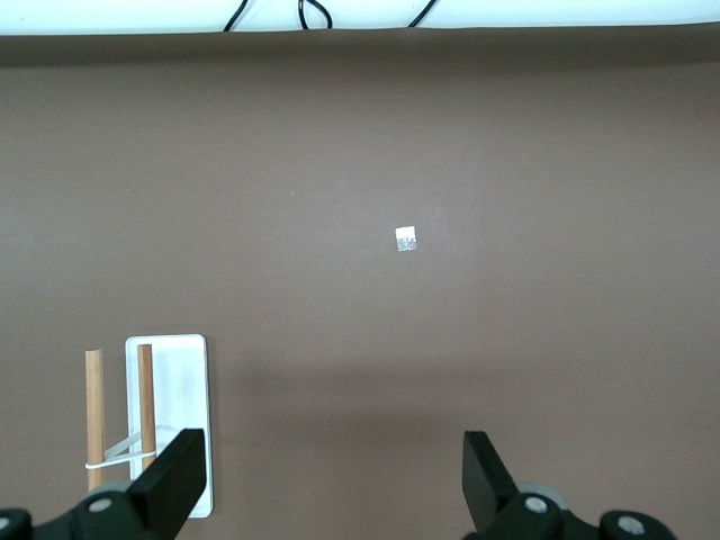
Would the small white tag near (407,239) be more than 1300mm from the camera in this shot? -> No
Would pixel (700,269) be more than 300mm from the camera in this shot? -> Yes
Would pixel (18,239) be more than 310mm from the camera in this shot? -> Yes
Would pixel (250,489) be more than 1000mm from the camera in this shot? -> No
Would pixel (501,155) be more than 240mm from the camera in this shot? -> Yes
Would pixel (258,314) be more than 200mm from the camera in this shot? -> Yes
